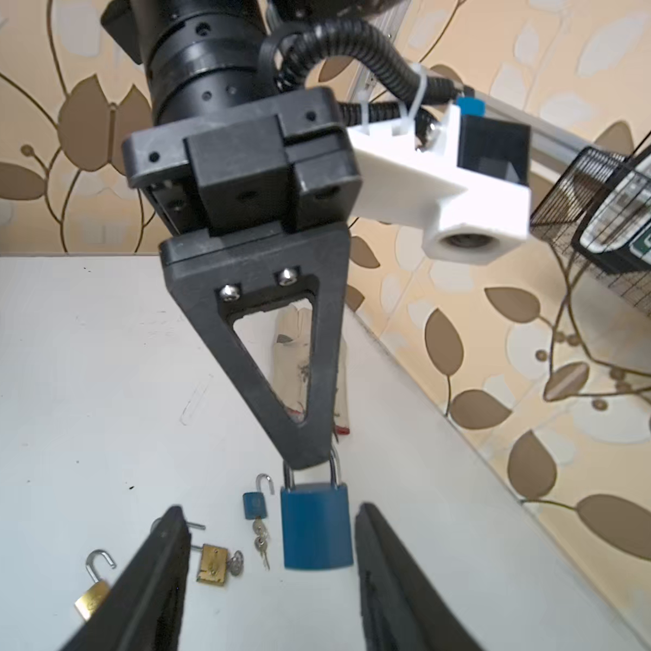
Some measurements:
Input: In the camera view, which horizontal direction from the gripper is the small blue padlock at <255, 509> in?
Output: left
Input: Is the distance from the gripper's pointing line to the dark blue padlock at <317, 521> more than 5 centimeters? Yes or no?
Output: no
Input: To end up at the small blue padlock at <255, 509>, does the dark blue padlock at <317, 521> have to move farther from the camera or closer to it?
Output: farther
